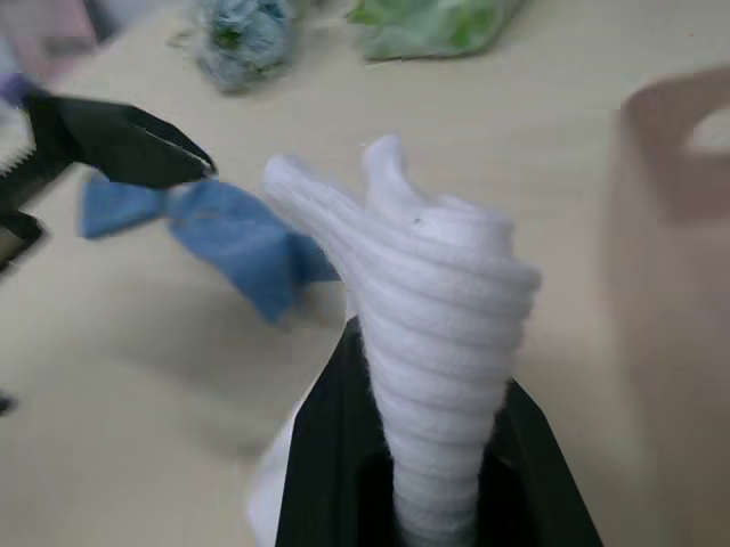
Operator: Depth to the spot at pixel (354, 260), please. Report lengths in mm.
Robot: Approximately 70 millimetres
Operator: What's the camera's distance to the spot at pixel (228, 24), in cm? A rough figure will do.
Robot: Approximately 46 centimetres
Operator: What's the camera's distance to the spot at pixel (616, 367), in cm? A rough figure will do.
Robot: Approximately 22 centimetres
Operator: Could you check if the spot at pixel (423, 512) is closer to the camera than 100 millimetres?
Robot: Yes
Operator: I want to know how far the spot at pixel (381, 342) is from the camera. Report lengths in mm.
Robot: Approximately 61 millimetres
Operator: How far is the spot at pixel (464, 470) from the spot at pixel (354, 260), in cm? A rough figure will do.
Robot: Approximately 3 centimetres
